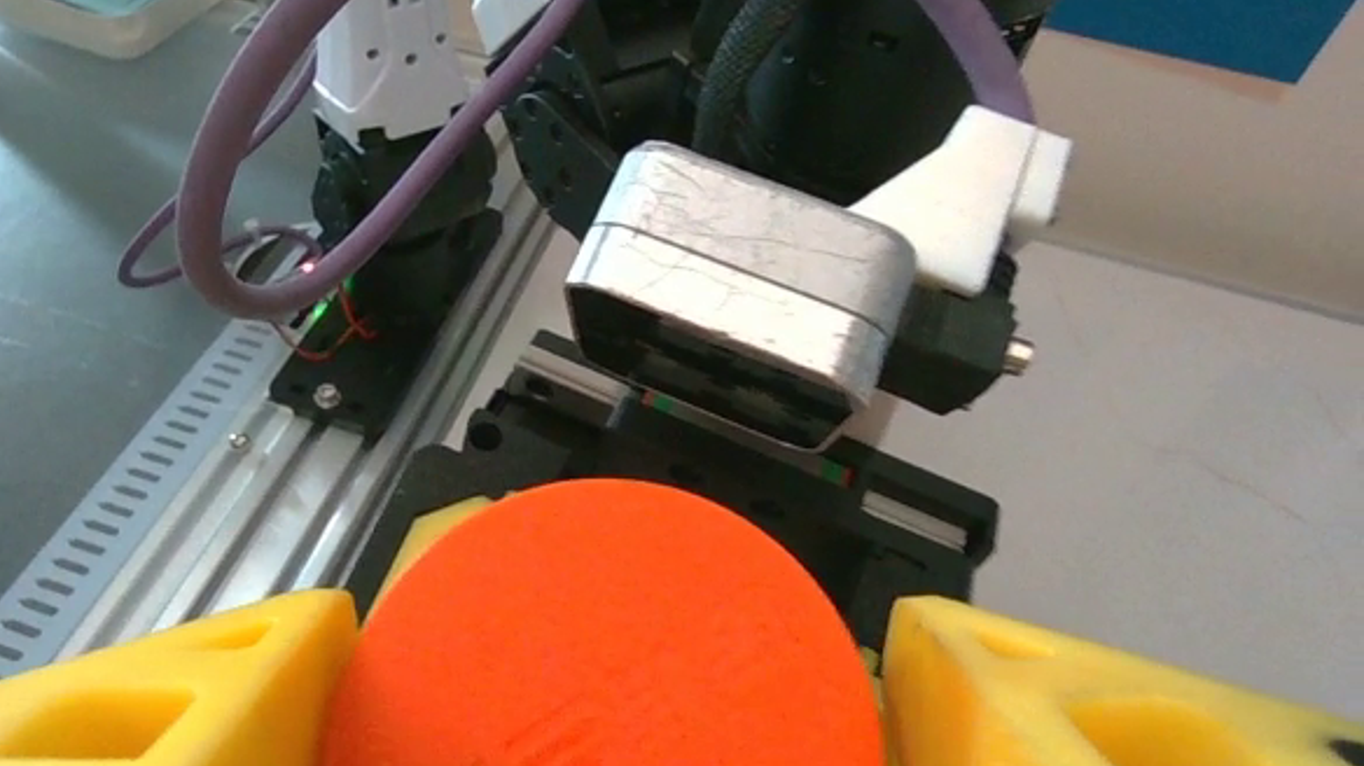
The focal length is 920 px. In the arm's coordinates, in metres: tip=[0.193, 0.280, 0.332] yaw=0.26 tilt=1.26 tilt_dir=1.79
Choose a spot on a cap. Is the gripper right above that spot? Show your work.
Cap: at (606, 685)
Where the gripper would land: (625, 638)
Gap right in the image ~ -0.003 m
Gap up in the image ~ -0.011 m
Image right, in the arm's axes = (cos(yaw), sin(yaw)) = (cos(0.26), sin(0.26)) = (0.966, 0.257)
Image up, in the arm's axes = (-sin(yaw), cos(yaw)) = (-0.257, 0.966)
Move = gap right * image right + gap up * image up = -0.003 * (0.966, 0.257) + (-0.011) * (-0.257, 0.966) = (0.000, -0.011) m
New position = tip + move = (0.193, 0.280) + (0.000, -0.011) = (0.193, 0.269) m
Distance to move = sqrt(0.000**2 + (-0.011)**2) = 0.011 m
Lined up (within 0.02 m)? 0.011 < 0.02, so yes
